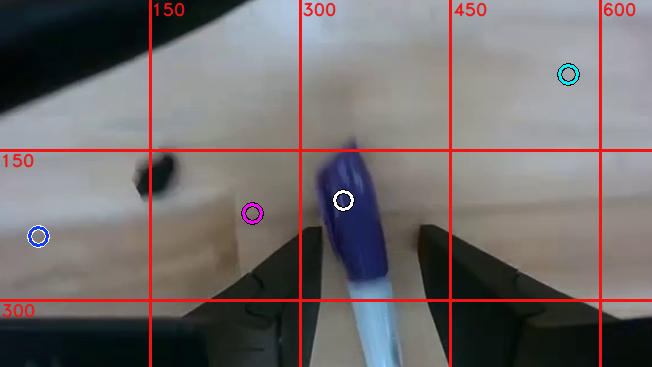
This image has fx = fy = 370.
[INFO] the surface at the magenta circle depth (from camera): 9.2 cm
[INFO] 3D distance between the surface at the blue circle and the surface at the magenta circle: 5.3 cm
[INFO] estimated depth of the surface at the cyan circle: 8.7 cm
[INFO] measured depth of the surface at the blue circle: 9.4 cm
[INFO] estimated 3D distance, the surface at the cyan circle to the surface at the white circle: 6.3 cm
